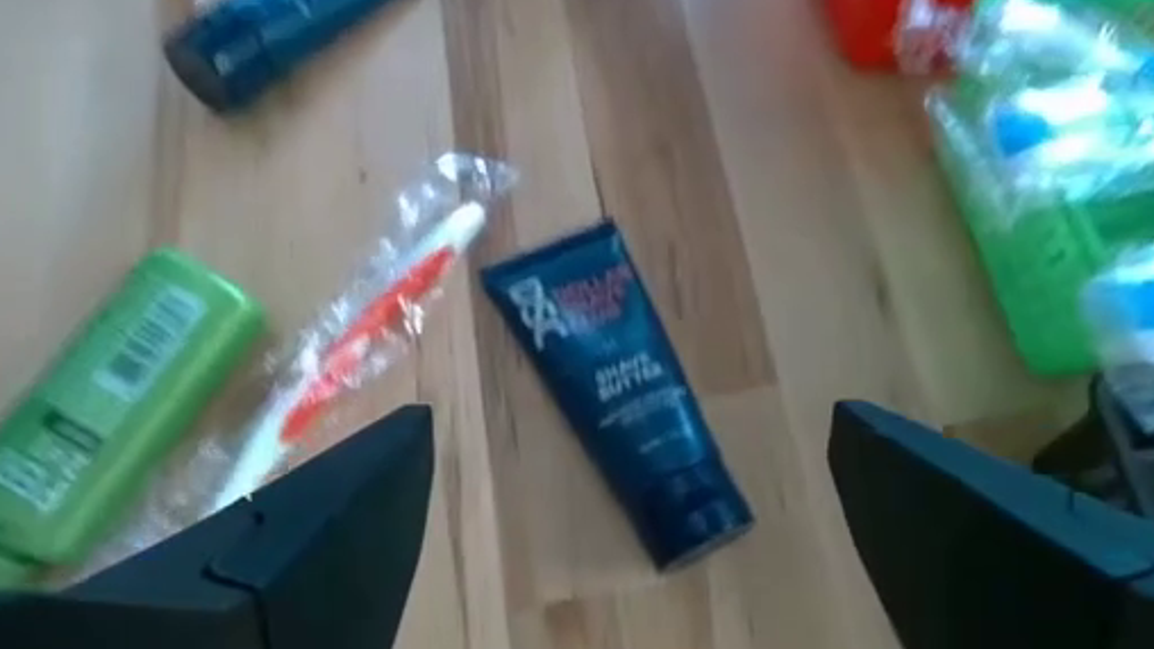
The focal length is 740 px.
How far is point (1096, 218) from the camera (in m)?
0.19
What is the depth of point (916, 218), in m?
0.24
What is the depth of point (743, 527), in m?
0.18
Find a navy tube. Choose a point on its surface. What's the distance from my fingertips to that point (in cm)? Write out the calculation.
Where the fingertips would meet: pixel (647, 428), depth ≈ 10.9 cm
Navy tube: pixel (616, 386), depth ≈ 19.6 cm
Forward = object depth - fingertip depth = 19.6 - 10.9 = 8.7 cm
Right of the fingertips ≈ 0.0 cm
Down from the fingertips ≈ 0.4 cm
Distance = sqrt(forward^2 + right^2 + down^2) = sqrt(8.7^2 + 0.0^2 + 0.4^2) = 8.7 cm
